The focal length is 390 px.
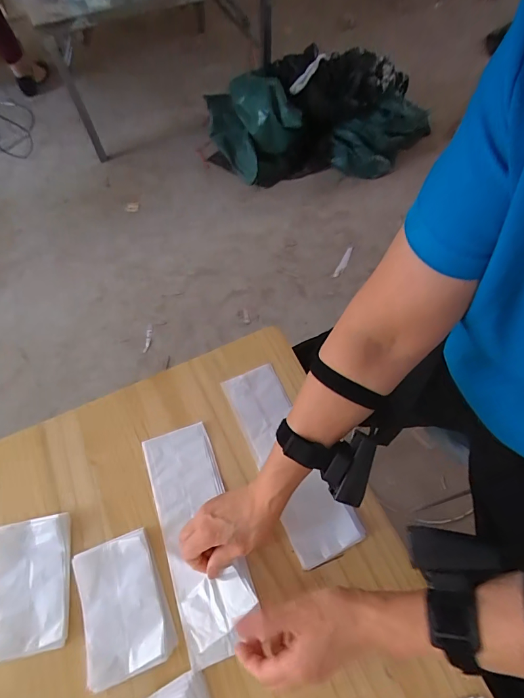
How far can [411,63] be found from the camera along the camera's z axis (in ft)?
4.42

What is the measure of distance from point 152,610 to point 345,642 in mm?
210

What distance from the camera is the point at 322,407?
37.8 cm

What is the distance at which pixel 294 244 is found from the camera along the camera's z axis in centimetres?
123.9

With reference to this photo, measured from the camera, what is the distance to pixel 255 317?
1.14 m

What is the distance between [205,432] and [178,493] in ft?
0.27

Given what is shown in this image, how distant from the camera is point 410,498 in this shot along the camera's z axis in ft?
2.85

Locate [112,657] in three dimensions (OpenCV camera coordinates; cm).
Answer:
(-15.3, 31.6, 40.2)

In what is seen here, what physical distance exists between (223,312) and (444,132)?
3.494 feet

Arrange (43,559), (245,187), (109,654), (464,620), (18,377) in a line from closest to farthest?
(464,620) < (109,654) < (43,559) < (18,377) < (245,187)

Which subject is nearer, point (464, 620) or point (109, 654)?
point (464, 620)

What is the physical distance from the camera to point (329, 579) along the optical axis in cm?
43.6

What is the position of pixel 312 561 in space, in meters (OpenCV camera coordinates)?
(0.057, 0.240, 0.443)

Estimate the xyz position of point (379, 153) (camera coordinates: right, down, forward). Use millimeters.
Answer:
(387, -645, 1297)

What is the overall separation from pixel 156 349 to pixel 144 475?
626 mm

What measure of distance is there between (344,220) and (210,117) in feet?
1.97

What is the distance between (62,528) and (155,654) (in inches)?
6.72

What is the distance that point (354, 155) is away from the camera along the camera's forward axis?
1301 mm

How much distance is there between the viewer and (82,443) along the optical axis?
1.622 ft

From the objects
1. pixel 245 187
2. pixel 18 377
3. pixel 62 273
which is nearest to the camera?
pixel 18 377

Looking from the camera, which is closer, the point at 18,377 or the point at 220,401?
the point at 220,401

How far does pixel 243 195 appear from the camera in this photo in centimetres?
131.1

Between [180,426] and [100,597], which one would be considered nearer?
[100,597]
